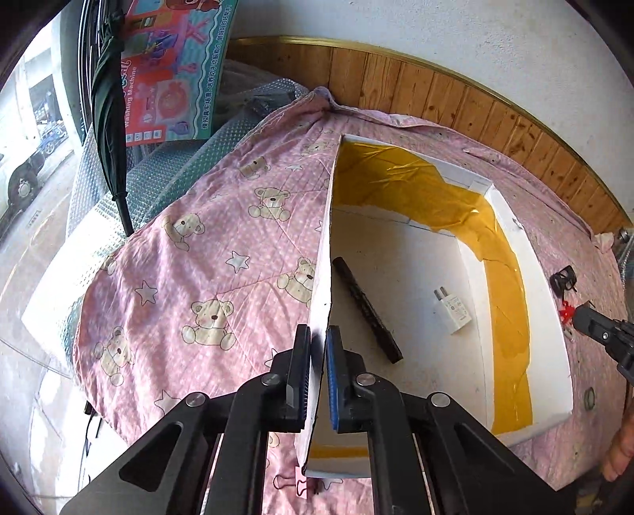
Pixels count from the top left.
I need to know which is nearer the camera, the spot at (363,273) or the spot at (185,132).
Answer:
The spot at (363,273) is closer to the camera.
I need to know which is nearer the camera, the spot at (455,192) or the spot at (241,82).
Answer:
The spot at (455,192) is closer to the camera.
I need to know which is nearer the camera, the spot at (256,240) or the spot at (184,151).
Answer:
The spot at (256,240) is closer to the camera.
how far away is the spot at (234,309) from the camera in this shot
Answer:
Its depth is about 0.253 m.
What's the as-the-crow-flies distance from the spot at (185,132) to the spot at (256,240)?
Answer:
Somewhere around 0.355 m.
